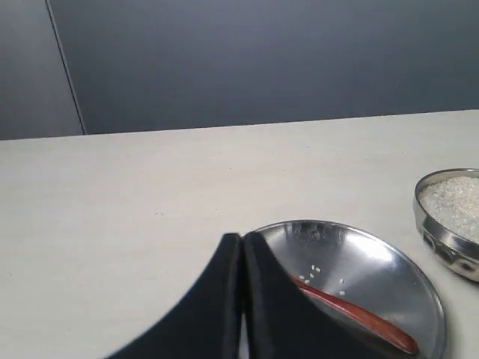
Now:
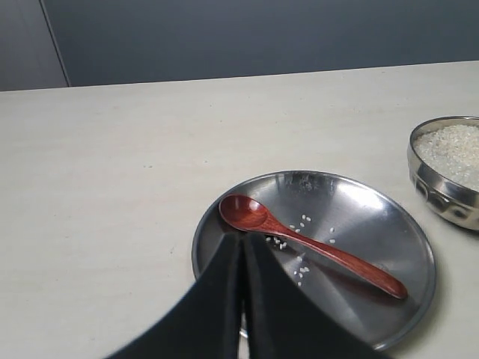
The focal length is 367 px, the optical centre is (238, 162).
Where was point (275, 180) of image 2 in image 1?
[283, 229]
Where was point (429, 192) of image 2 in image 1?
[437, 244]
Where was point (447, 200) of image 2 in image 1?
[454, 253]
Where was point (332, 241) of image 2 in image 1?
[342, 293]
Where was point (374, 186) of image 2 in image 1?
[382, 237]
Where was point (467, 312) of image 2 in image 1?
out of view
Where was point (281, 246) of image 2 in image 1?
hidden
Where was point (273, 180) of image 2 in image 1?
[282, 229]
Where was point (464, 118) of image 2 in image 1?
[467, 170]
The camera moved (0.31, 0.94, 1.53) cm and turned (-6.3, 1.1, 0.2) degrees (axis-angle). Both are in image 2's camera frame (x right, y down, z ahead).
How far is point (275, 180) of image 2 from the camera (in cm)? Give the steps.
In image 1: (283, 229)
Lens distortion: small
Corrected for the turn = (283, 229) rotated by (6.3, -1.1, -0.2) degrees = (275, 188)
Disparity in y = 188 - 180 = 8 px, too small to triangulate
Depth by eye ≈ 39.1 cm
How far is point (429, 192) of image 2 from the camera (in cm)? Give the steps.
In image 1: (437, 244)
Lens distortion: small
Corrected for the turn = (437, 244) rotated by (6.3, -1.1, -0.2) degrees = (425, 201)
Disparity in y = 201 - 192 = 9 px, too small to triangulate
Depth by eye ≈ 32.8 cm
